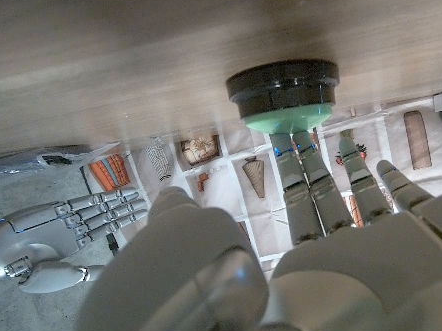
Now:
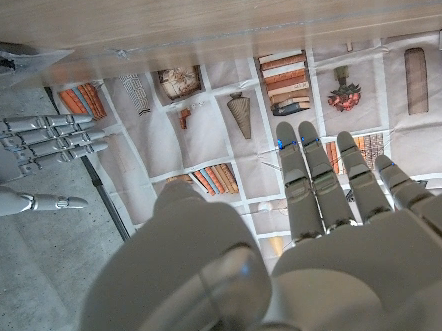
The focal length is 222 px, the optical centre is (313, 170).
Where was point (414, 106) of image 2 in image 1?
[417, 161]
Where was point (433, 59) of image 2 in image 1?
[430, 119]
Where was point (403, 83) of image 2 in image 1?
[405, 141]
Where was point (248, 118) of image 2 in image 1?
[262, 179]
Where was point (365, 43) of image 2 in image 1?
[367, 109]
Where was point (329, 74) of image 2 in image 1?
[336, 137]
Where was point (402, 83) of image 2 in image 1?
[404, 141]
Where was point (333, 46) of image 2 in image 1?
[338, 113]
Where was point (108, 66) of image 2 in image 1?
[140, 144]
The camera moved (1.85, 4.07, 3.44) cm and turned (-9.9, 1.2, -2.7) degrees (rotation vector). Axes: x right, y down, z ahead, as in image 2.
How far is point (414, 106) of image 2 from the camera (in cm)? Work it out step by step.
In image 1: (417, 161)
Lens distortion: small, but non-square pixels can throw off triangulation
Depth by eye ~ 62.8 cm
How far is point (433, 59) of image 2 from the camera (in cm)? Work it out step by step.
In image 1: (430, 119)
Lens distortion: small, but non-square pixels can throw off triangulation
Depth by eye ~ 58.9 cm
